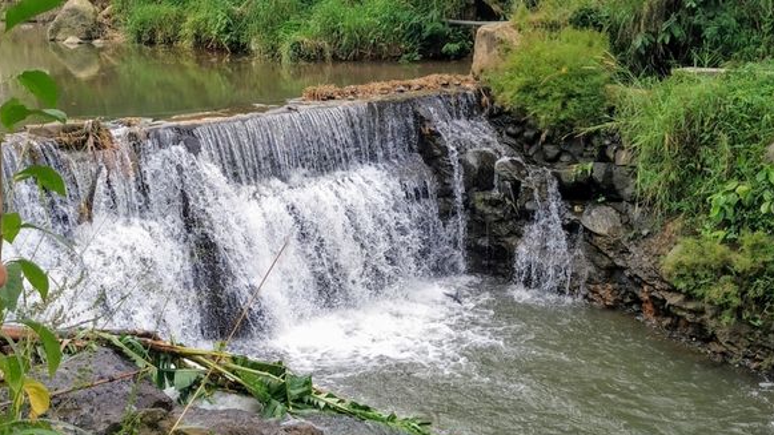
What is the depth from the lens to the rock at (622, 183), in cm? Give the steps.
Edge pixels: (623, 166), (624, 201)
Actual span parallel to the image plane ≈ 32.9 cm
Span in pixels = √((624 - 623)² + (201 - 166)²) = 35 px
Focal length ≈ 940 px
Distance = focal length · actual span / span in pixels = 940 · 32.9 / 35 = 883.6 cm
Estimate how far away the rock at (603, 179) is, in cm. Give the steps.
Edge pixels: (604, 162), (604, 193)
Actual span parallel to the image plane ≈ 29.1 cm
Span in pixels = 193 - 162 = 31 px
Distance = focal length · actual span / span in pixels = 940 · 29.1 / 31 = 882.4 cm
